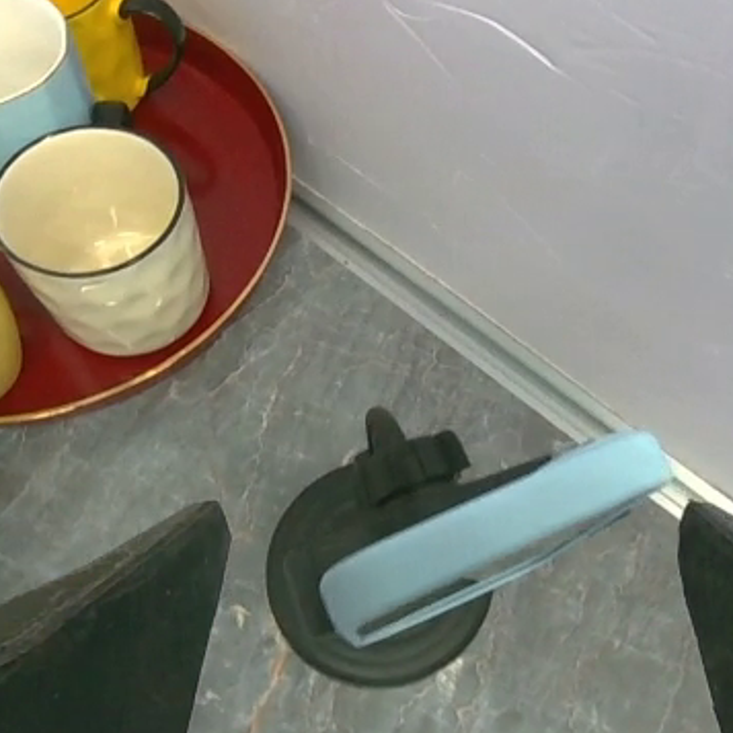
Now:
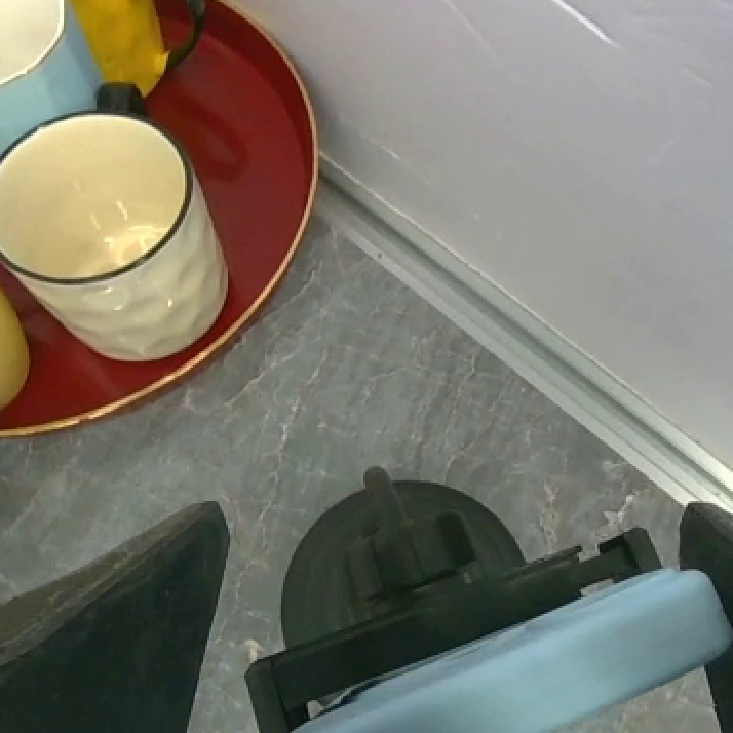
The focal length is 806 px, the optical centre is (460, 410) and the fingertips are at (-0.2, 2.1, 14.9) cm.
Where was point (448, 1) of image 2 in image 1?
[413, 33]
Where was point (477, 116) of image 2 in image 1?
[436, 135]
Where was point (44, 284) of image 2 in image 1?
[47, 278]
